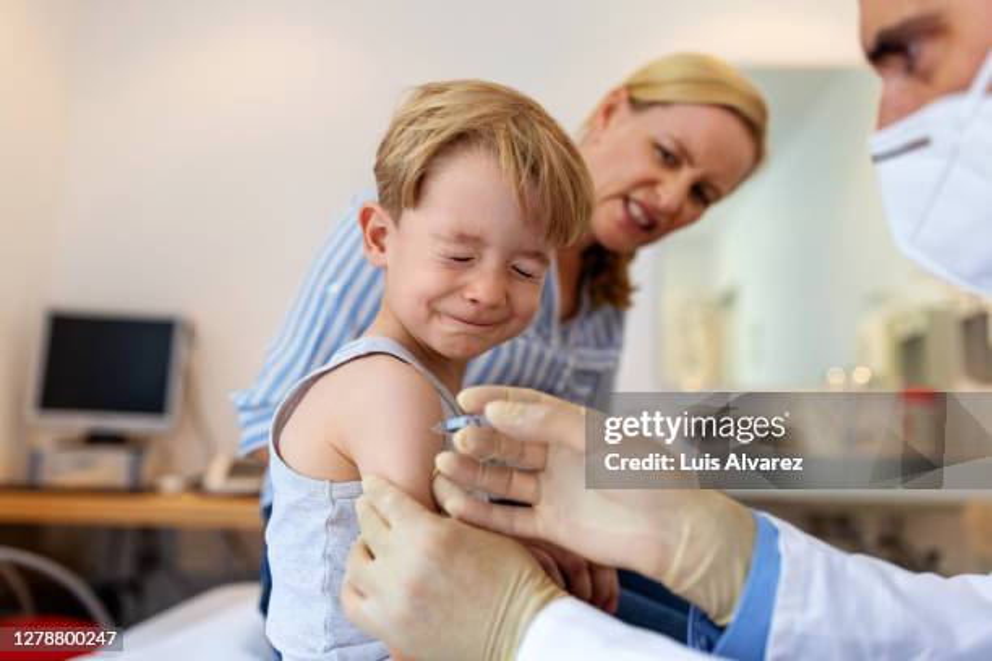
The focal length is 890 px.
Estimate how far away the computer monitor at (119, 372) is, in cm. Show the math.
Opposite edges: (36, 372), (182, 372)
Actual span ≈ 33.9 cm
Span in the image = 182 - 36 = 146 px
Distance from the camera = focal length * actual span / span in the image = 890 * 33.9 / 146 = 206.7 cm
